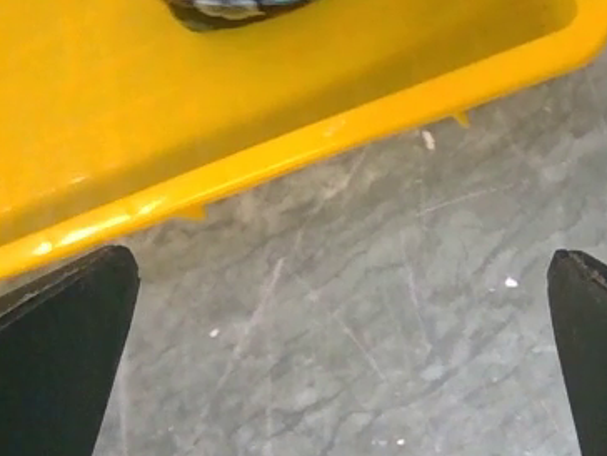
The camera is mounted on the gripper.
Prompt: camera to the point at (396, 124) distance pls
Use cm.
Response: 24.4

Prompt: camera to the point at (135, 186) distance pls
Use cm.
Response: 35.4

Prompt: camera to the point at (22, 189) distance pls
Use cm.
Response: 38.0

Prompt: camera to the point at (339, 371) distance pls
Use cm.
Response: 31.2

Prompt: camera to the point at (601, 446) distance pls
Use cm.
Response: 11.5

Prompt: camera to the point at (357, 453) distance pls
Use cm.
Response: 30.7

